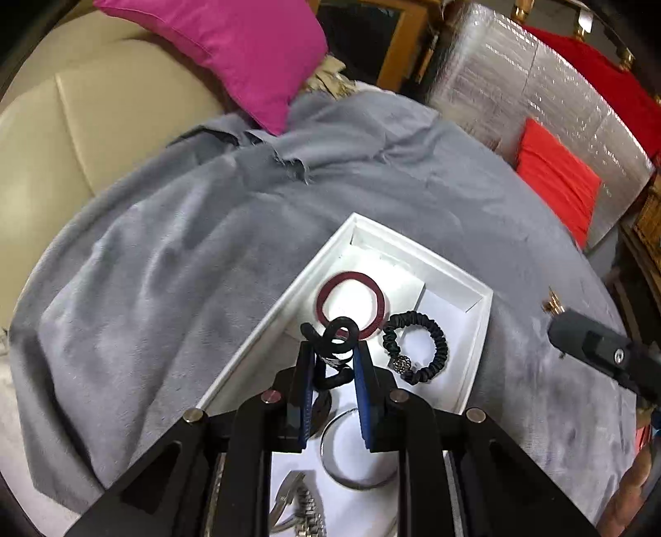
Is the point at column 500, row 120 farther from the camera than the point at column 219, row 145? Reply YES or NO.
YES
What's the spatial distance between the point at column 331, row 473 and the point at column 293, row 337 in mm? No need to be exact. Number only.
101
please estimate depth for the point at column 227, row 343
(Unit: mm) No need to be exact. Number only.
171
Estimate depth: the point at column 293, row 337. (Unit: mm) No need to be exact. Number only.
180
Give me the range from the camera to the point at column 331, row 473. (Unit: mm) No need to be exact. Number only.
132
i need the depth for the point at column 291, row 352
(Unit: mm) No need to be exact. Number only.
174
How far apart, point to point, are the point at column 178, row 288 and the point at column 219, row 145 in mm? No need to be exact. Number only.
211
